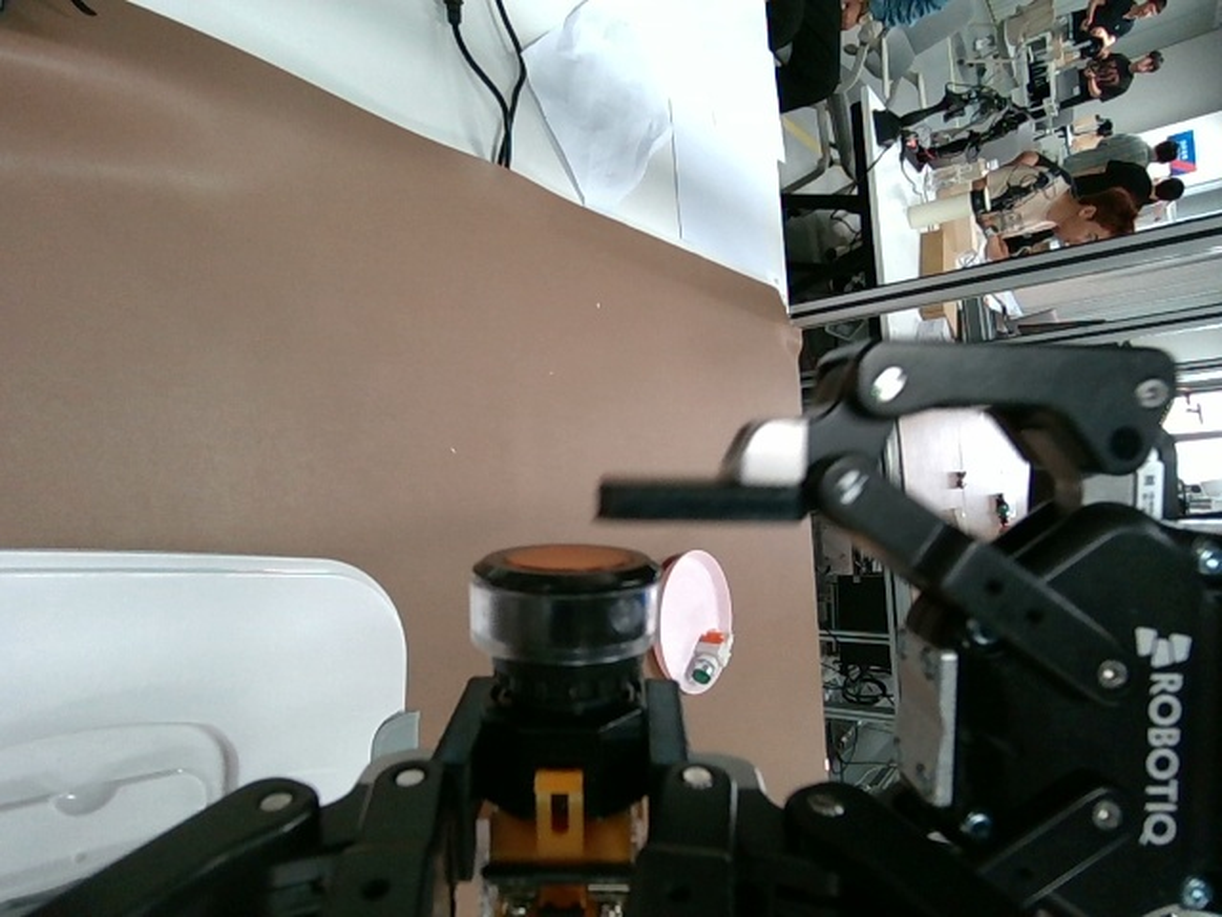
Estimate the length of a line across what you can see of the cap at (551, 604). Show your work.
True size ≈ 3.3 cm
Edge pixels: (470, 604), (655, 604)
Size in the image = 655 - 470 = 185 px
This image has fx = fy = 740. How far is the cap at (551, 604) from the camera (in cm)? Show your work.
Distance = focal length × true size / size in the image = 740 × 3.3 / 185 = 13.2 cm
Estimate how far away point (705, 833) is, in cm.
10.1
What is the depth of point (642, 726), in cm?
13.3
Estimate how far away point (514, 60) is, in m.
0.784
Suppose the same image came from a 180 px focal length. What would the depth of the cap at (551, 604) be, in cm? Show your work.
Distance = focal length × true size / size in the image = 180 × 3.3 / 185 = 3.2 cm
